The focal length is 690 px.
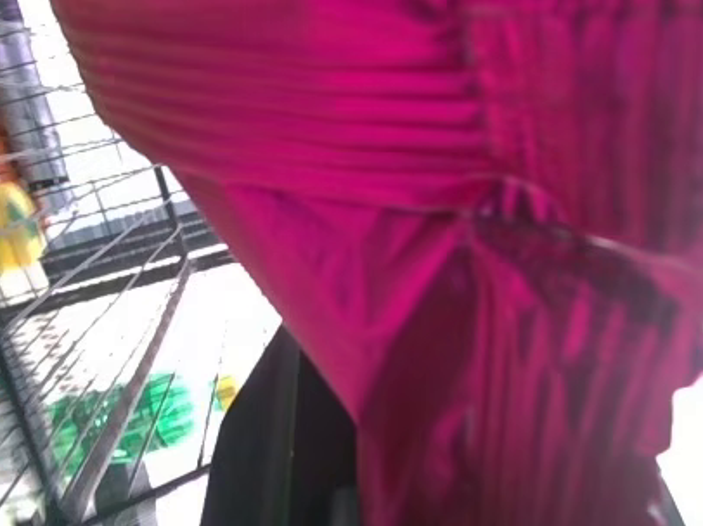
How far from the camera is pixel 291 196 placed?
6.9 cm

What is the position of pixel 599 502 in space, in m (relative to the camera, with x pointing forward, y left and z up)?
(0.062, -0.022, -0.021)

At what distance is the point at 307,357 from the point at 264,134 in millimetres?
24

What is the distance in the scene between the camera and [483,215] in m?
0.064

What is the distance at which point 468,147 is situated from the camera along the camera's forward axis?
62 millimetres

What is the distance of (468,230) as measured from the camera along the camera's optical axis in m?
0.064

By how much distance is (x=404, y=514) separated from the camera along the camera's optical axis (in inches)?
2.63

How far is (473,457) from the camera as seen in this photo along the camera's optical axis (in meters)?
0.064

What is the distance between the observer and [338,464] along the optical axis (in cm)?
7.0

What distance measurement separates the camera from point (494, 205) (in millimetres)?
64

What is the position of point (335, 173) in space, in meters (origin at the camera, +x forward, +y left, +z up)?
(0.066, 0.002, 0.009)

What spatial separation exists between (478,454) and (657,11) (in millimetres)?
40

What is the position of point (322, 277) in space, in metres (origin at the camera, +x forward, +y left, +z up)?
(0.067, 0.003, -0.001)

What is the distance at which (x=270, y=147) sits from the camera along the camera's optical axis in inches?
2.64
